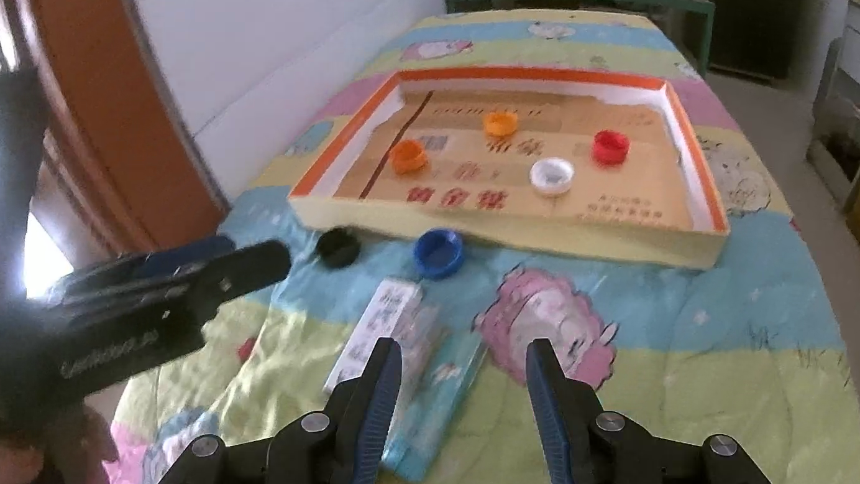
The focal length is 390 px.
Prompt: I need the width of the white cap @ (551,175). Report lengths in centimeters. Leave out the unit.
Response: 3.3

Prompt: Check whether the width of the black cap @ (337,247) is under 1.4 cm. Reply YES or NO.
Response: NO

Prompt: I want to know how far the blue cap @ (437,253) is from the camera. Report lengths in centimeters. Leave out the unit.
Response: 24.5

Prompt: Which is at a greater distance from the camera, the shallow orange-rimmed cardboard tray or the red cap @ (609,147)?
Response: red cap

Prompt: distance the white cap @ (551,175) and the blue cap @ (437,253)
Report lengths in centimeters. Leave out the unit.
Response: 10.7

